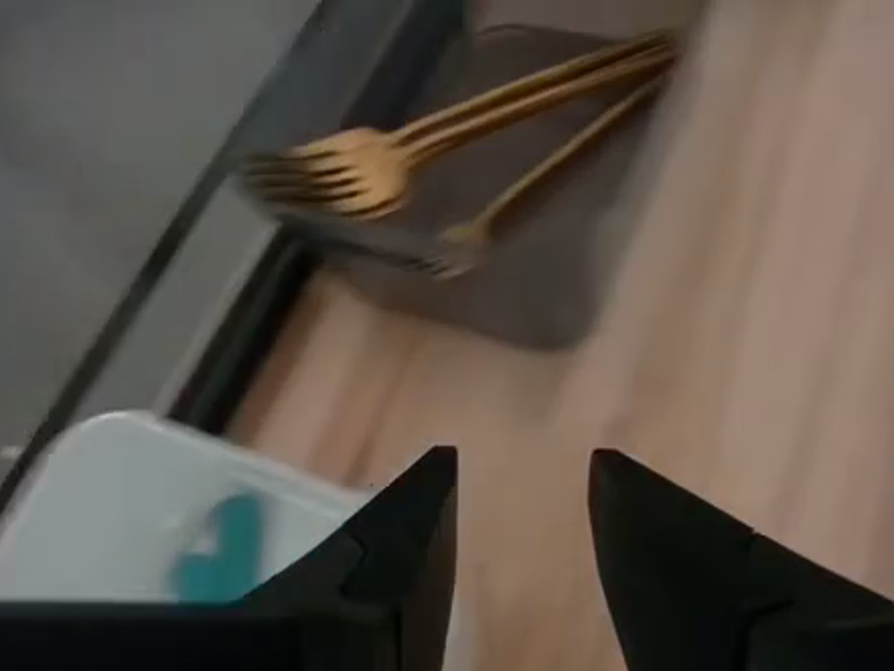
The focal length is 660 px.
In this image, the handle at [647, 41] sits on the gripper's right.
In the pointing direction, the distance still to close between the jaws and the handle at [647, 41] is 24.1 centimeters.
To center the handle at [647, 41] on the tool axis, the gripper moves 6.9 centimeters to the right and 9.6 centimeters up.
